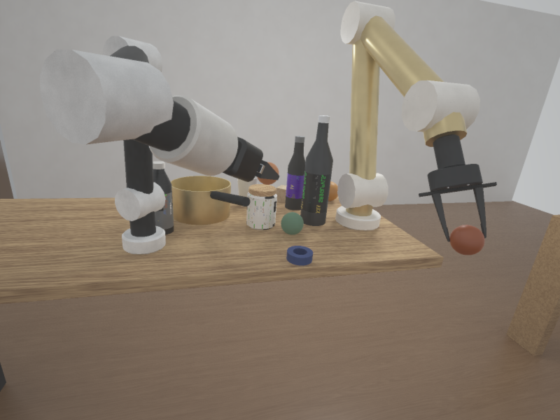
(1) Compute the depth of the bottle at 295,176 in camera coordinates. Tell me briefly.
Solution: 969 mm.
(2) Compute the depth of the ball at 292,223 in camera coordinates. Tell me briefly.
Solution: 790 mm.
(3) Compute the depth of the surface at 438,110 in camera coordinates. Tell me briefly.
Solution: 588 mm.
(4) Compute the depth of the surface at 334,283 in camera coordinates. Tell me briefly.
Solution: 2339 mm.
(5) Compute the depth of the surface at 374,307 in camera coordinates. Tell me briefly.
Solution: 2089 mm.
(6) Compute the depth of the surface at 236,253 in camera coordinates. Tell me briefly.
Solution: 706 mm.
